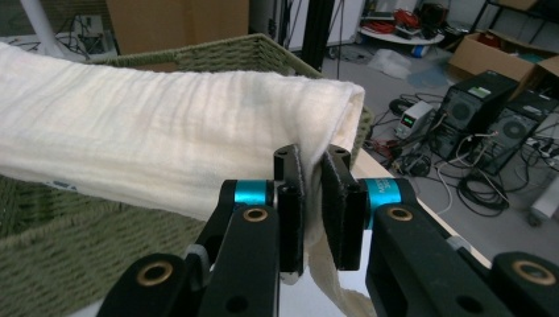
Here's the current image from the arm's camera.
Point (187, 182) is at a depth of 5.5in.
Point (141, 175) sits 5.6in from the camera.
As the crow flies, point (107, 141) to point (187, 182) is 1.9in.
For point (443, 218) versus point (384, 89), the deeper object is point (384, 89).
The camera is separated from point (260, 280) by 1.9in.
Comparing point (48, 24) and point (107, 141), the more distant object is point (48, 24).
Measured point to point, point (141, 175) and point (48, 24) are 82.3in apart.
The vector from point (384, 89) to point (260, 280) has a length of 86.2in.
